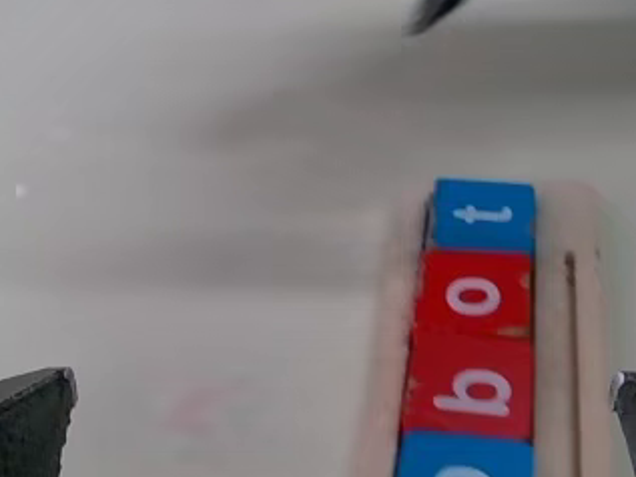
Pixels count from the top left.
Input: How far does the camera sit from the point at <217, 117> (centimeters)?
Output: Somewhere near 30.4cm.
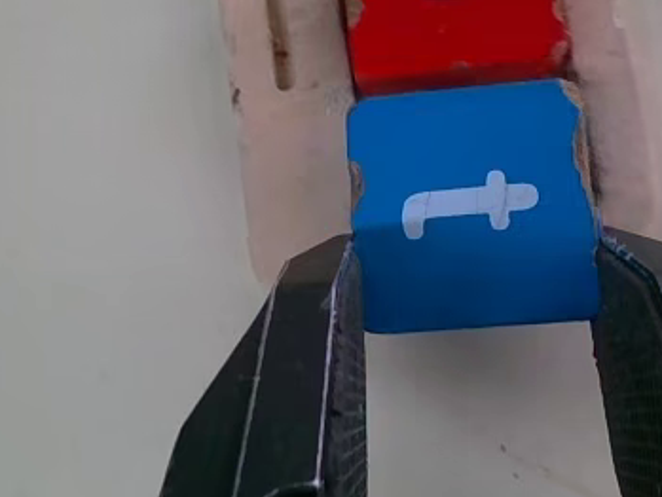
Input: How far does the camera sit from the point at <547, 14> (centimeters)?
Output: Somewhere near 10.4cm.
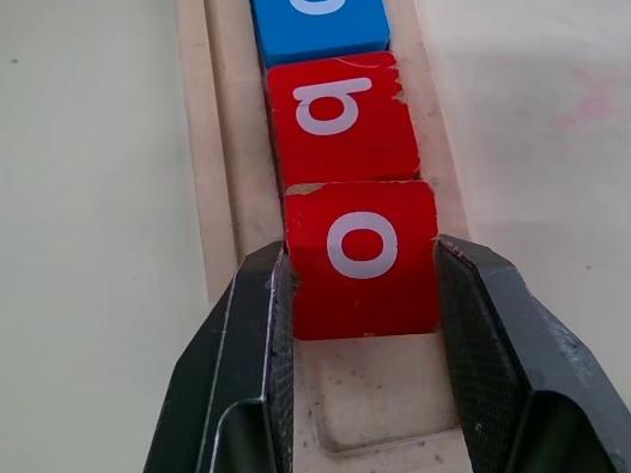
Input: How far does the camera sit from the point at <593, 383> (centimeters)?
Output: Somewhere near 5.9cm.
